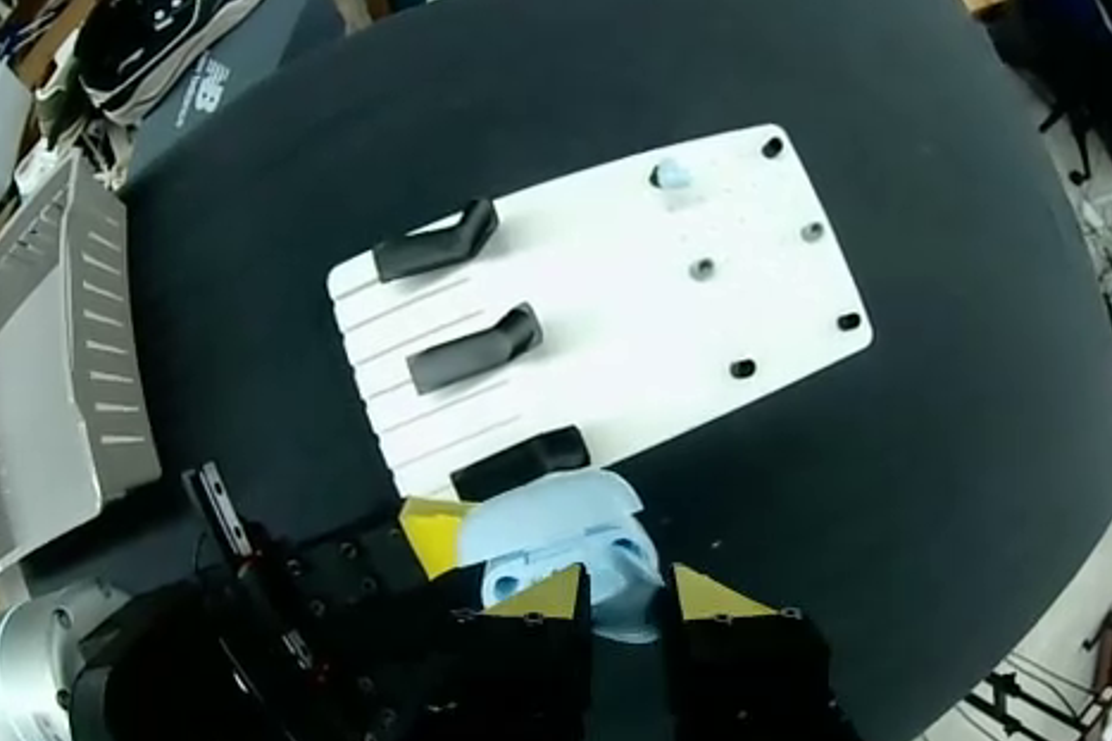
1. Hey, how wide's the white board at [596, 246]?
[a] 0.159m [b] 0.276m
[a]
